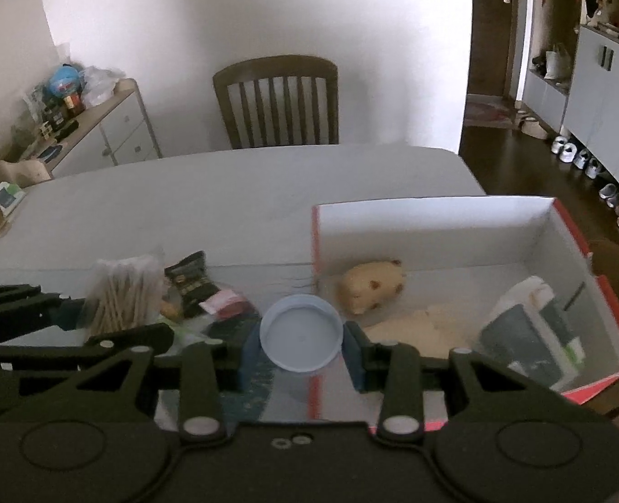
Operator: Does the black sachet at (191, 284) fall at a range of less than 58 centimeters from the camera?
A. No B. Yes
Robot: B. Yes
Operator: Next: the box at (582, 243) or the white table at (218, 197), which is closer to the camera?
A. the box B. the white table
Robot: A. the box
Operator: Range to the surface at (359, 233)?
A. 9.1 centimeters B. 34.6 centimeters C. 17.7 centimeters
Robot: B. 34.6 centimeters
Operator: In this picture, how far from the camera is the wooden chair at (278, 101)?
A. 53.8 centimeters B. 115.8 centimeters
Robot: B. 115.8 centimeters
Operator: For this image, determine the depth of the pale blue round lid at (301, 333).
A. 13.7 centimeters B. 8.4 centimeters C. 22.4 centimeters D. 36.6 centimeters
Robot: A. 13.7 centimeters
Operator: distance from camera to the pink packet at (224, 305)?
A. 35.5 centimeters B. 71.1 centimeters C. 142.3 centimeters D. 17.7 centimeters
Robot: A. 35.5 centimeters
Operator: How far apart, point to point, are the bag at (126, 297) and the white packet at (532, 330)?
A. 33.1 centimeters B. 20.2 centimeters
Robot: A. 33.1 centimeters
